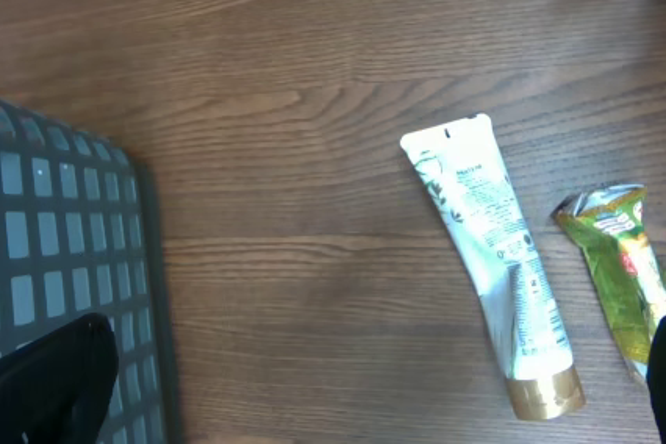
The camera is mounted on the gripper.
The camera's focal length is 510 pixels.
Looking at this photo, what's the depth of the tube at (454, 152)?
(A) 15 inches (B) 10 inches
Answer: (A) 15 inches
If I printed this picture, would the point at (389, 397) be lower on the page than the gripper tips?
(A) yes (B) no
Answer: (A) yes
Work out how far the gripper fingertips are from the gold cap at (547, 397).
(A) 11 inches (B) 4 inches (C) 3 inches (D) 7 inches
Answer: (A) 11 inches
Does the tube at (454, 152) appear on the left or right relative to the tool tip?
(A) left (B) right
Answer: (B) right
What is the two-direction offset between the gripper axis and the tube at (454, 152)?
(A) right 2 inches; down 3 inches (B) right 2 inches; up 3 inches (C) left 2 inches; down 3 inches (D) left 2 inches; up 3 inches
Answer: (A) right 2 inches; down 3 inches
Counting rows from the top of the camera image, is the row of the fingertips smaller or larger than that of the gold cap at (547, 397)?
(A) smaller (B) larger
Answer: (A) smaller
